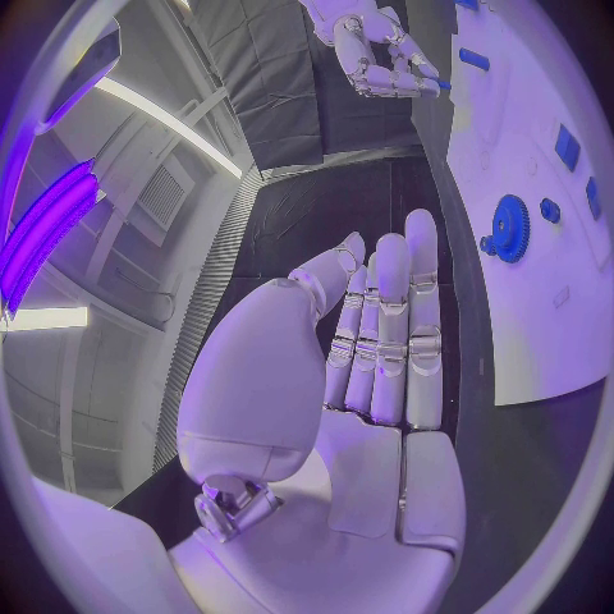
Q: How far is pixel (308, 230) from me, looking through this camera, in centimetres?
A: about 95.4 centimetres
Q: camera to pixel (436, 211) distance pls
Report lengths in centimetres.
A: about 68.7 centimetres
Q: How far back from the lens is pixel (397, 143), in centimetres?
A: about 84.0 centimetres
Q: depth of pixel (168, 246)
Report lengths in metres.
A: about 1.453 metres
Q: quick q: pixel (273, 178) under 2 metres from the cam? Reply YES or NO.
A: YES
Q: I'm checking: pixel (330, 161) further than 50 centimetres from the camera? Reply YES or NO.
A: YES
